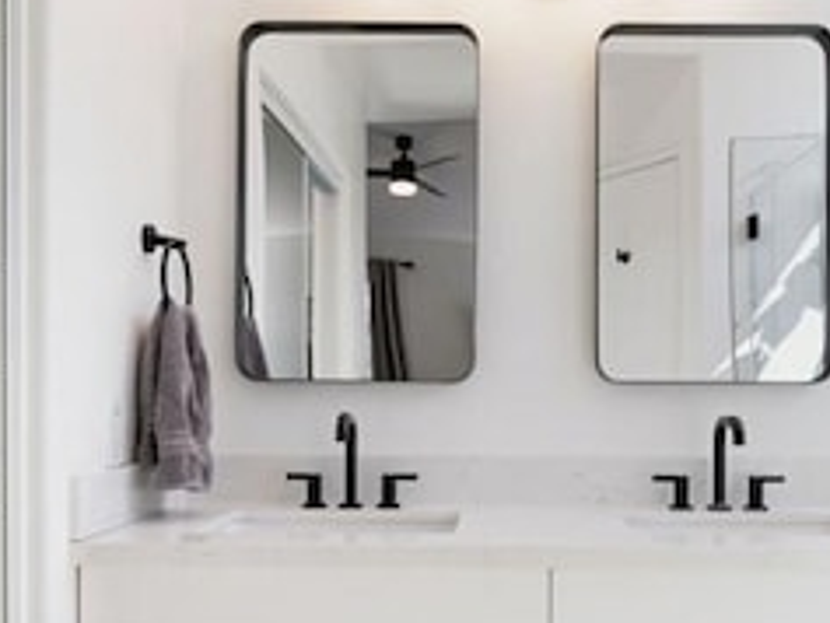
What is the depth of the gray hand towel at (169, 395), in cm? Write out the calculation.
Edge pixels: (174, 298), (173, 492)
Actual span ≈ 36.3 cm
Span in the image = sqrt((174 - 173)^2 + (492 - 298)^2) = 194 px
Focal length ≈ 1250 px
Distance from the camera = focal length * actual span / span in the image = 1250 * 36.3 / 194 = 233.9 cm
